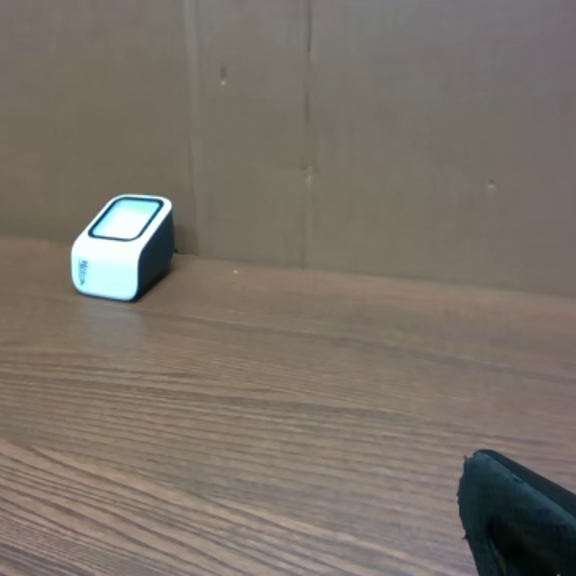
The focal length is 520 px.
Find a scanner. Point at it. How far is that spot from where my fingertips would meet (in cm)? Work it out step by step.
Where the fingertips would meet: pixel (213, 476), depth ≈ 9.5 cm
Scanner: pixel (120, 247), depth ≈ 57.5 cm
Forward = object depth - fingertip depth = 57.5 - 9.5 = 48.0 cm
Right of the fingertips ≈ -10.4 cm
Down from the fingertips ≈ -7.7 cm
Distance = sqrt(forward^2 + right^2 + down^2) = sqrt(48.0^2 + (-10.4)^2 + (-7.7)^2) = 49.7 cm
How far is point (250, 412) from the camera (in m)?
0.402
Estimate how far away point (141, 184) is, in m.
0.702
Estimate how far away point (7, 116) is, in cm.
76.0
